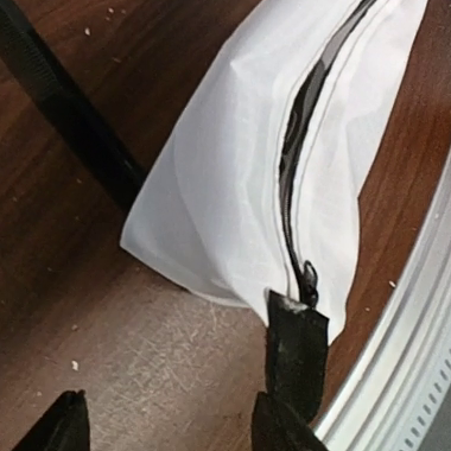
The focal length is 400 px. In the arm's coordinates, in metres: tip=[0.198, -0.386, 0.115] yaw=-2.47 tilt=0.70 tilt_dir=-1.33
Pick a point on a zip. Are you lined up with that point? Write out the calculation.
Zip: at (307, 95)
Where the gripper would land if lowered vertically: (101, 349)
Offset right in the picture ≈ 0.059 m
Offset up in the picture ≈ 0.104 m
Picture right, in the arm's axes = (cos(yaw), sin(yaw)) = (cos(-2.47), sin(-2.47)) = (-0.783, -0.622)
Picture up, in the arm's axes = (-sin(yaw), cos(yaw)) = (0.622, -0.783)
Move = offset right * picture right + offset up * picture up = 0.059 * (-0.783, -0.622) + 0.104 * (0.622, -0.783) = (0.018, -0.118) m
Goal = tip + move = (0.198, -0.386) + (0.018, -0.118) = (0.216, -0.504) m
Distance to move = sqrt(0.018^2 + (-0.118)^2) = 0.119 m
Lined up (within 0.02 m)? 0.119 >= 0.02, so no
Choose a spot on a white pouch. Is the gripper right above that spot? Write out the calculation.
White pouch: at (321, 51)
Where the gripper would land if lowered vertically: (101, 349)
Offset right in the picture ≈ 0.064 m
Offset up in the picture ≈ 0.122 m
Picture right, in the arm's axes = (cos(yaw), sin(yaw)) = (cos(-2.47), sin(-2.47)) = (-0.783, -0.622)
Picture up, in the arm's axes = (-sin(yaw), cos(yaw)) = (0.622, -0.783)
Move = offset right * picture right + offset up * picture up = 0.064 * (-0.783, -0.622) + 0.122 * (0.622, -0.783) = (0.026, -0.135) m
Goal = tip + move = (0.198, -0.386) + (0.026, -0.135) = (0.224, -0.521) m
Distance to move = sqrt(0.026^2 + (-0.135)^2) = 0.137 m
Lined up (within 0.02 m)? 0.137 >= 0.02, so no
